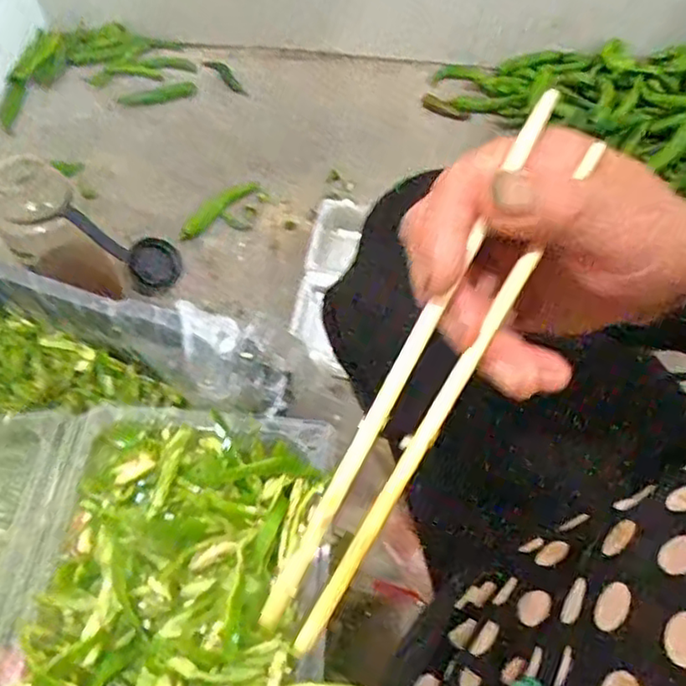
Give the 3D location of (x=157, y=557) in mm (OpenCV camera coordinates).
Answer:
(-73, 85, 258)

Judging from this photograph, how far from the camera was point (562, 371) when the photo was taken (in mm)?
227

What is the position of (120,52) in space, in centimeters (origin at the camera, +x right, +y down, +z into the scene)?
(-39.5, -51.8, 116.2)

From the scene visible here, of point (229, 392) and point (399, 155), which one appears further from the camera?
point (399, 155)

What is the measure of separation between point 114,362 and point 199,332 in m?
0.12

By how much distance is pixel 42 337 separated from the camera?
63.7 cm

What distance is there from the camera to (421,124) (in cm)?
113.5

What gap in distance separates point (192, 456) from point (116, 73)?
1.07m

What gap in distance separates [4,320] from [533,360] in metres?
0.56

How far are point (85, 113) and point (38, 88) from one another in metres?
0.09

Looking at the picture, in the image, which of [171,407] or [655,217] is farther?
[171,407]

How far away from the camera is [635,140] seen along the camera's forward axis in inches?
43.25

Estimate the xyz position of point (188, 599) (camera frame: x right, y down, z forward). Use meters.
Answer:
(-0.058, 0.096, 0.245)

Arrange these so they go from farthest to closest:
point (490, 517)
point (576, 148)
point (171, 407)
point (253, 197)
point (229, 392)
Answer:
point (253, 197) → point (171, 407) → point (229, 392) → point (490, 517) → point (576, 148)

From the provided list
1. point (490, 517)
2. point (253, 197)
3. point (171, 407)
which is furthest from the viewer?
point (253, 197)

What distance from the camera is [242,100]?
3.772 ft

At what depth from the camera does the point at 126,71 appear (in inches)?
45.43

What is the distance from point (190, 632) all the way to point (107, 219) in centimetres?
84.5

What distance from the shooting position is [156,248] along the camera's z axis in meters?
0.72

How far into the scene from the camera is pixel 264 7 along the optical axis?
132.2 cm

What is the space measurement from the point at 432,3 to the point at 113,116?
593 millimetres

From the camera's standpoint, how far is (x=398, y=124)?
3.729 feet

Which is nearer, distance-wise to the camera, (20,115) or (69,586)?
(69,586)
